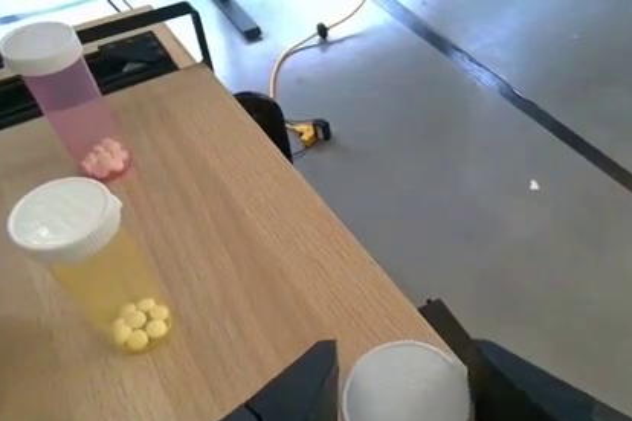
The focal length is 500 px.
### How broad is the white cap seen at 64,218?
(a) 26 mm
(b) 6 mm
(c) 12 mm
(a)

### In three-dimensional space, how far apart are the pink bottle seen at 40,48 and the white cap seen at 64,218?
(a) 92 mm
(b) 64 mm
(a)

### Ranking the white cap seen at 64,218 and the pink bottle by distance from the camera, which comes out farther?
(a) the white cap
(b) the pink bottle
(b)

